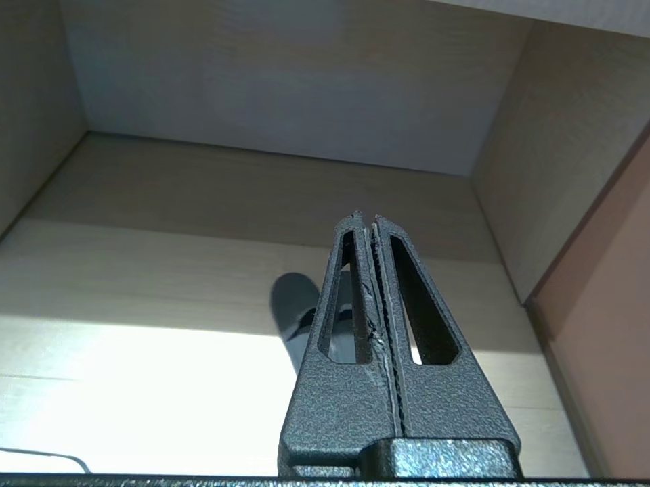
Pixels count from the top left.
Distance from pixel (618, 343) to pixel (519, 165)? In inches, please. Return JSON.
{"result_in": 19.9}
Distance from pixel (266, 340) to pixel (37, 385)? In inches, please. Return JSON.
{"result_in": 15.4}
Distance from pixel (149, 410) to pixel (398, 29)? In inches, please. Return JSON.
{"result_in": 39.8}
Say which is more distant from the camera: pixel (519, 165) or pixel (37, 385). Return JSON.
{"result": "pixel (519, 165)"}
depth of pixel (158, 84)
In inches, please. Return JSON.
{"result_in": 46.9}
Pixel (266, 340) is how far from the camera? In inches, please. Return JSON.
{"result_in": 33.9}
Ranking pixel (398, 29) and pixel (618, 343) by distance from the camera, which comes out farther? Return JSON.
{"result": "pixel (398, 29)"}
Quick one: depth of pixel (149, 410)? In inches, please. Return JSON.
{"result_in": 29.0}
